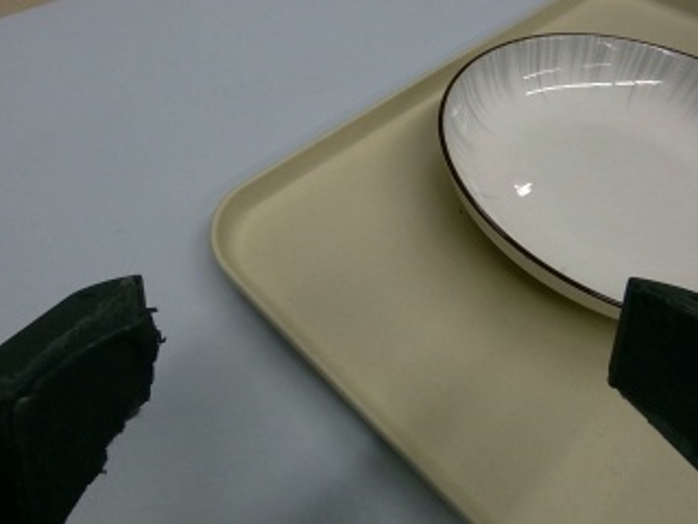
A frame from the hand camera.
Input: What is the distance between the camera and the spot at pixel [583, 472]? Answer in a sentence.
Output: The distance from the camera to the spot at pixel [583, 472] is 15.7 centimeters.
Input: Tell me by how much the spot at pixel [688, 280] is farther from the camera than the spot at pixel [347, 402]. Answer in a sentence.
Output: Relative to the camera, the spot at pixel [688, 280] is deeper than the spot at pixel [347, 402] by 4.5 centimeters.
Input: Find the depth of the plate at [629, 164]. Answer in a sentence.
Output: From where the picture was taken, the plate at [629, 164] is about 24.9 centimeters away.
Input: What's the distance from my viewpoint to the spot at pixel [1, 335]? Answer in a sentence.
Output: From where the picture was taken, the spot at pixel [1, 335] is about 17.7 centimeters away.
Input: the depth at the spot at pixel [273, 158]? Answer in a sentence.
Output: The spot at pixel [273, 158] sits 24.1 centimeters from the camera.
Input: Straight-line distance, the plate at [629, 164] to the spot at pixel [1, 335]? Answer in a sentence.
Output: As the crow flies, the plate at [629, 164] to the spot at pixel [1, 335] is 30.0 centimeters.
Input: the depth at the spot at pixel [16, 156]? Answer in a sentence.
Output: Relative to the camera, the spot at pixel [16, 156] sits at a depth of 23.3 centimeters.
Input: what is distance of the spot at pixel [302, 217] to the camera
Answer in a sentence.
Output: The spot at pixel [302, 217] lies at roughly 21.6 centimeters from the camera.
